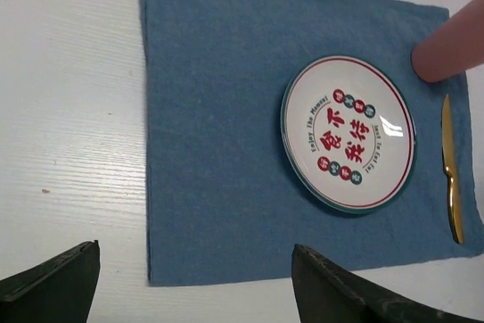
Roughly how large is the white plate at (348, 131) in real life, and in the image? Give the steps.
Physical size ≈ 19.5 cm
Edges: (313, 62), (384, 204)
Apparent size = √((384 - 313)² + (204 - 62)²) = 159 px
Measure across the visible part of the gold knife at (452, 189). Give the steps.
Physical size ≈ 20.5 cm
Edges: (444, 100), (458, 242)
Apparent size = √((458 - 444)² + (242 - 100)²) = 143 px
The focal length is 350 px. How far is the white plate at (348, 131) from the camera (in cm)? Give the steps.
Depth = focal length × physical size / apparent size = 350 × 19.5 / 159 = 42.9 cm
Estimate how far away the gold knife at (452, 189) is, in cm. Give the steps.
Depth = focal length × physical size / apparent size = 350 × 20.5 / 143 = 50.2 cm
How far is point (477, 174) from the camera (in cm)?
51.1
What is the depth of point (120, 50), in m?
0.372
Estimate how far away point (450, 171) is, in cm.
49.1
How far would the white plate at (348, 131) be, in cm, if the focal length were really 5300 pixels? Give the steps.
Depth = focal length × physical size / apparent size = 5300 × 19.5 / 159 = 650.0 cm
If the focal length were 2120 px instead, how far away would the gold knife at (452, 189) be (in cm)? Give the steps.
Depth = focal length × physical size / apparent size = 2120 × 20.5 / 143 = 303.9 cm
